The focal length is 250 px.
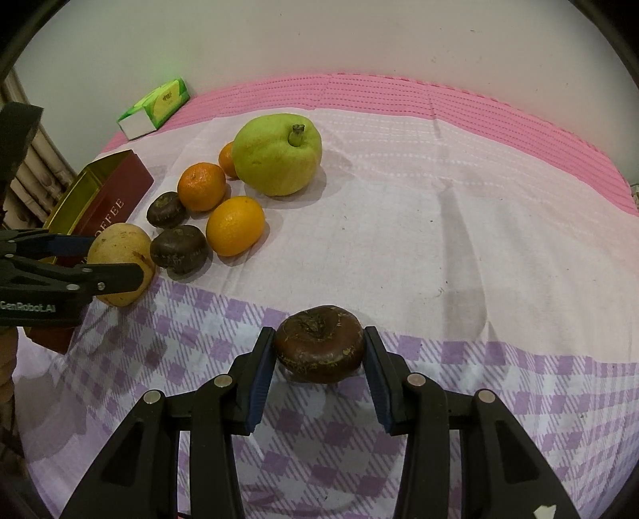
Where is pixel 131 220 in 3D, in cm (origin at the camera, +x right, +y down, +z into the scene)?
(-19.4, -5.3, 20.1)

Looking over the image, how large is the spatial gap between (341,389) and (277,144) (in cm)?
13.9

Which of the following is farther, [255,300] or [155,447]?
[255,300]

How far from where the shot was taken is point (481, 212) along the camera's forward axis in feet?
0.478

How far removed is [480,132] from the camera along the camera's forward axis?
0.209 meters

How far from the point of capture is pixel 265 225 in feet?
0.549

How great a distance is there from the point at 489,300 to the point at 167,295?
0.687 ft

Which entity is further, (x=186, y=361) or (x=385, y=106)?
(x=385, y=106)

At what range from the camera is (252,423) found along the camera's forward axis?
6.7 centimetres

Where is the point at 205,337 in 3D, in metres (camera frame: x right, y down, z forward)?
(-0.067, 0.040, 0.133)

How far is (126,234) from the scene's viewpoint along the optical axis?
135mm

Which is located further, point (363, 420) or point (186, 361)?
point (186, 361)

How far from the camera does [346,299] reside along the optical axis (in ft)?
0.444

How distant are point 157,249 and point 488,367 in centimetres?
20.9

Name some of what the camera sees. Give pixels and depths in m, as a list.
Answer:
- green fruit [278, 154]: 0.133 m

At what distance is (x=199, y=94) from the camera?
1.211ft

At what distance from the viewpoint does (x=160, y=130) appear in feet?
1.037

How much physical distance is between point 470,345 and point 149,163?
1.280 feet
